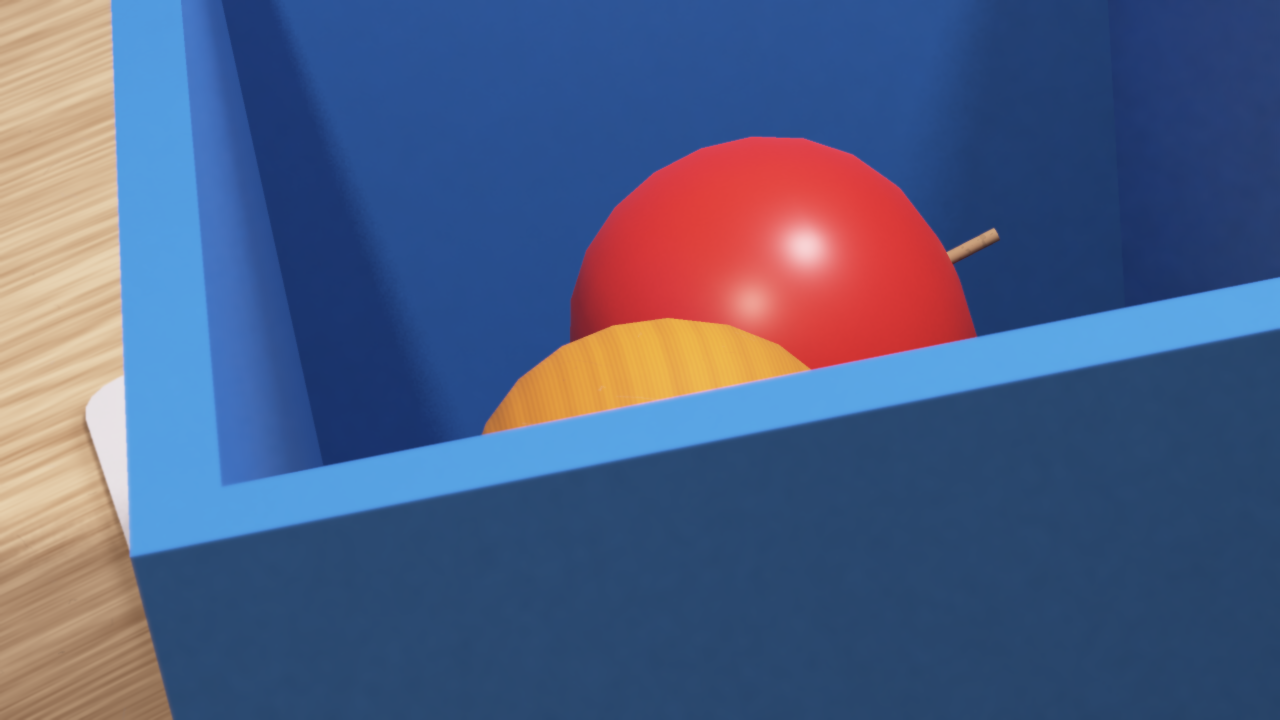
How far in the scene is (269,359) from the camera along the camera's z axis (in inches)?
20.24

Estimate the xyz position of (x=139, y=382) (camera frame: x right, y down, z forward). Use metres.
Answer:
(-0.059, 0.003, 0.362)

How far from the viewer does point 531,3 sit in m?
0.622

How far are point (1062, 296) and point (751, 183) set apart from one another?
0.157 meters

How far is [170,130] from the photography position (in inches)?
16.51

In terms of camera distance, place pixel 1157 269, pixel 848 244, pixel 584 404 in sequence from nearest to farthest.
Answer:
pixel 584 404
pixel 848 244
pixel 1157 269

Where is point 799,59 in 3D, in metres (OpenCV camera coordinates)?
(0.033, -0.062, 0.638)

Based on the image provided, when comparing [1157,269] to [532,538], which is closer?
[532,538]

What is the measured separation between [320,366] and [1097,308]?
171 mm

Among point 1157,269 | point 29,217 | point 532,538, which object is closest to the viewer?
point 532,538

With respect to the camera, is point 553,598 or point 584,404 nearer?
point 553,598

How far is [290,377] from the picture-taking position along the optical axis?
586mm

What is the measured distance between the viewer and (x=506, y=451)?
33.9cm

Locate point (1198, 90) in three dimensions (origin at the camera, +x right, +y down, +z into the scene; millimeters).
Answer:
(106, -51, 587)

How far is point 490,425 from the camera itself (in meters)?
0.453

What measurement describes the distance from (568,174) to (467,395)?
56mm

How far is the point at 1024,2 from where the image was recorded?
2.100 feet

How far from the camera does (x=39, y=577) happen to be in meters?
0.735

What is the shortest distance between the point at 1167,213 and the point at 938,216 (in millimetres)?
55

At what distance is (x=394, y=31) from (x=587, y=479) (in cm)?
29.9

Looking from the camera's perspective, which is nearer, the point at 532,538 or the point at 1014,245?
the point at 532,538

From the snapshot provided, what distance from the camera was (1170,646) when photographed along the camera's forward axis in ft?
1.180

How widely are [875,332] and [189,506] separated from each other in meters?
0.212
